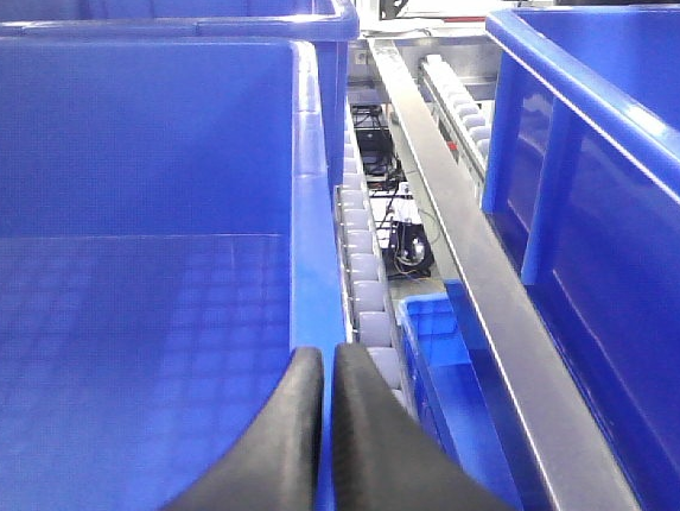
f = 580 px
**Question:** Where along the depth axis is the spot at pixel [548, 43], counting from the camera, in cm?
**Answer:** It's about 36.1 centimeters away.

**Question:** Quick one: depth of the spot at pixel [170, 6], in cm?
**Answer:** Approximately 82.2 centimeters.

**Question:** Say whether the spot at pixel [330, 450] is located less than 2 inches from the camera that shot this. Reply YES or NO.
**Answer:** NO

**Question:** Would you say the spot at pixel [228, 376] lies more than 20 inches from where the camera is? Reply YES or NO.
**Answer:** NO

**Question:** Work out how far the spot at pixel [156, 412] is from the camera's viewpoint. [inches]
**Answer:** It's roughly 12.7 inches from the lens.

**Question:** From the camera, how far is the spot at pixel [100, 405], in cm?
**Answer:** It's about 32.8 centimeters away.

